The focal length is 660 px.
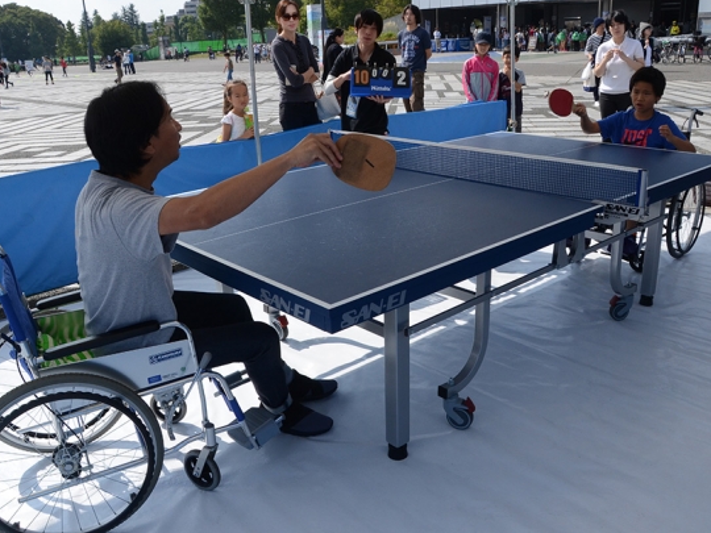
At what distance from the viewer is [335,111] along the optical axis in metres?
7.02

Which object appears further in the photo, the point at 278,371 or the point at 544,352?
the point at 544,352

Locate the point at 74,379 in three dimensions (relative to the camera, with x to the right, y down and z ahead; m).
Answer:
(-0.93, 0.37, 2.19)

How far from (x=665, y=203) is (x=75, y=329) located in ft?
10.8

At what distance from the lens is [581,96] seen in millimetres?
16518

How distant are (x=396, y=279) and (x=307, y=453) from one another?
1.07 m

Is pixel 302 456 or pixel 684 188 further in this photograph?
pixel 684 188

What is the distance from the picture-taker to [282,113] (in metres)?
6.70

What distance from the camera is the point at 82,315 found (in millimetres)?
2702

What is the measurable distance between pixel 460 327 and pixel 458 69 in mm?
25999

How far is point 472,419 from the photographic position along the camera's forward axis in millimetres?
3038

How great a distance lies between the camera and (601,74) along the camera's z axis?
7.01m

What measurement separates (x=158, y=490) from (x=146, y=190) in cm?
123

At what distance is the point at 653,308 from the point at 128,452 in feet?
10.7

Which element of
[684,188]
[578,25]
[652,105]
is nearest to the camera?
[684,188]

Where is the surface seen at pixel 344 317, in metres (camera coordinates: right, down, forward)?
(-0.04, 0.16, 2.09)

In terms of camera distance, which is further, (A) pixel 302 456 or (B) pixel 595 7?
(B) pixel 595 7

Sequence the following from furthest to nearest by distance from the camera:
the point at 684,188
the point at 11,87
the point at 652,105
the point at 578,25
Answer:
the point at 578,25 → the point at 11,87 → the point at 652,105 → the point at 684,188

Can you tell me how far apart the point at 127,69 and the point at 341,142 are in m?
44.0

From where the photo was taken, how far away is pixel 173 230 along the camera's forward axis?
205 centimetres

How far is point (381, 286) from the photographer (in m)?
2.22

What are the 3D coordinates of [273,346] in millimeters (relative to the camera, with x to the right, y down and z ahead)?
(-332, 324, 2670)

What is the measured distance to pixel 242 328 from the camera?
8.49 feet
